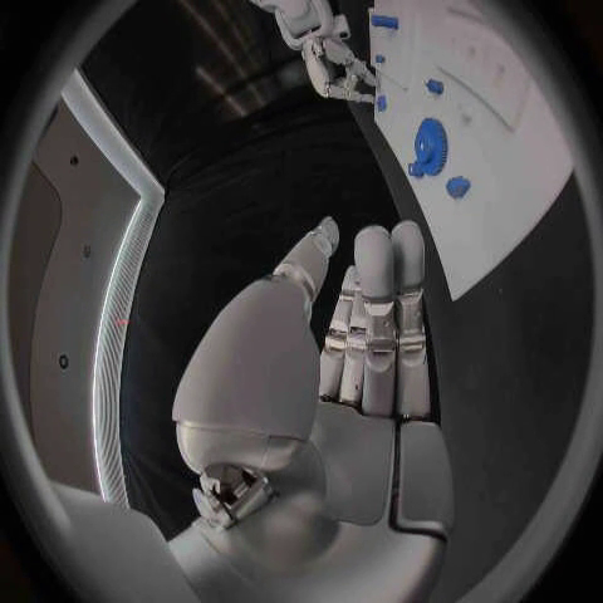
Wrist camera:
straight-line distance the blue gear at (430, 140) to the spot at pixel (268, 171) (cm):
113.8
camera depth of the spot at pixel (258, 263) (cm):
83.6
viewer distance to the spot at pixel (245, 277) (cm):
82.8
the spot at pixel (354, 186)–the spot at pixel (452, 228) distance (cm):
85.6
distance from the spot at pixel (258, 263) to the spot at pixel (447, 388) (cm):
83.1
the blue gear at (430, 140) distance from viewpoint (cm):
13.6
the spot at pixel (354, 186) distance to camera (cm):
87.1
